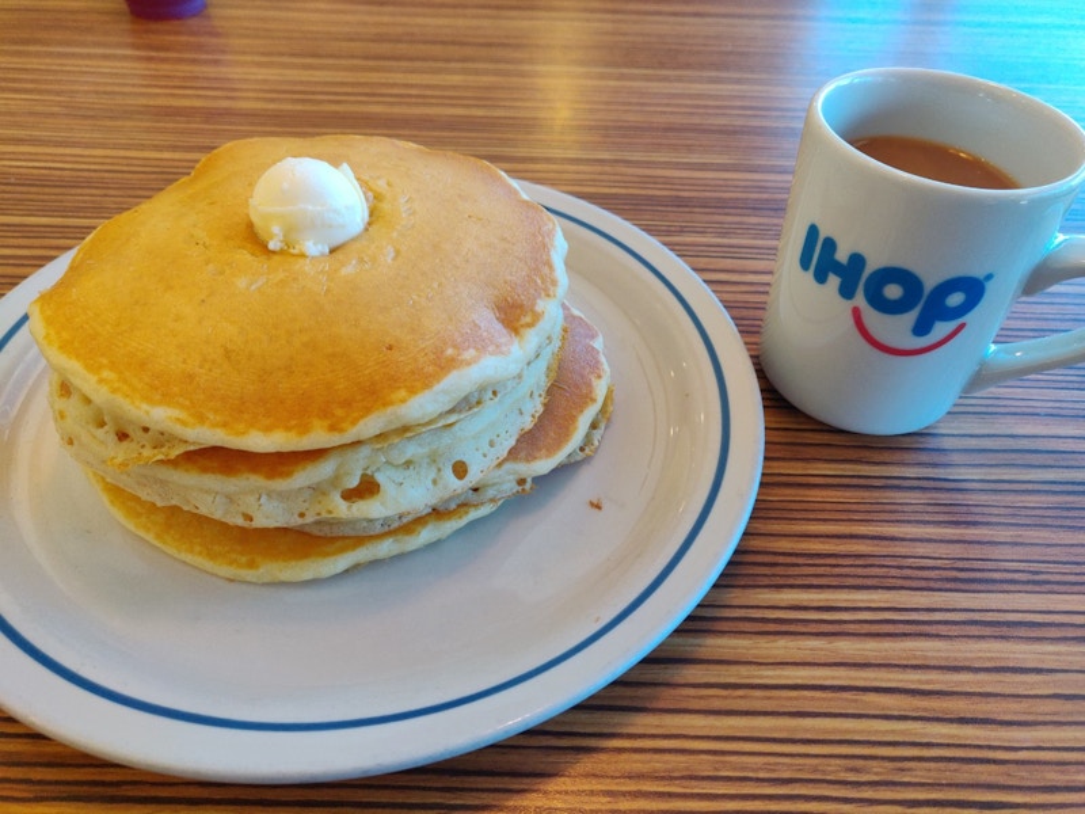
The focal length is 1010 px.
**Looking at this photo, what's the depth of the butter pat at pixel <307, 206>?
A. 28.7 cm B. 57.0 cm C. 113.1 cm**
A

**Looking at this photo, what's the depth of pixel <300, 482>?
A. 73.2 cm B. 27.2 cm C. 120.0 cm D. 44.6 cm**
B

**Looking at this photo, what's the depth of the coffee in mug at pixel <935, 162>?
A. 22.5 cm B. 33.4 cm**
B

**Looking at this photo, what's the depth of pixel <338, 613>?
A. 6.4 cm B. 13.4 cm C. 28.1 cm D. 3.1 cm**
C

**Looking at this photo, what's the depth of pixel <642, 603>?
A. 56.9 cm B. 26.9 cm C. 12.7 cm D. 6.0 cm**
B

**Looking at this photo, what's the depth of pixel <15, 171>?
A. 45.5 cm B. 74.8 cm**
A

